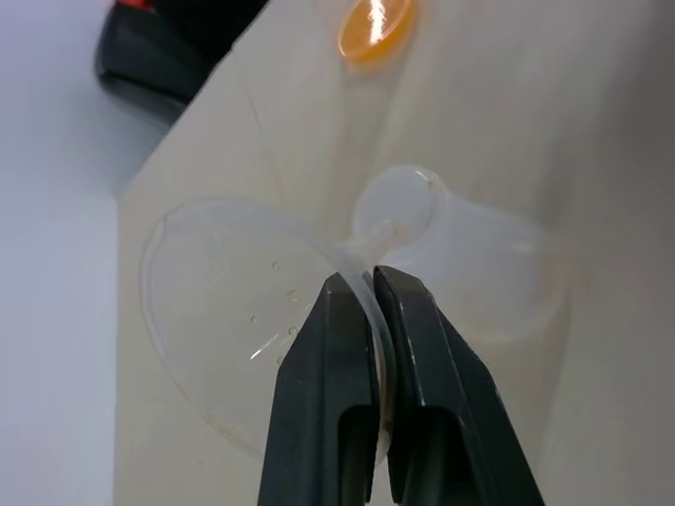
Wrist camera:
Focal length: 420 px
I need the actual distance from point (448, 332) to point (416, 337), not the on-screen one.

0.6 cm

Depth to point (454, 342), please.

6.8 cm

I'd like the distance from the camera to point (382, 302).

8.1 cm

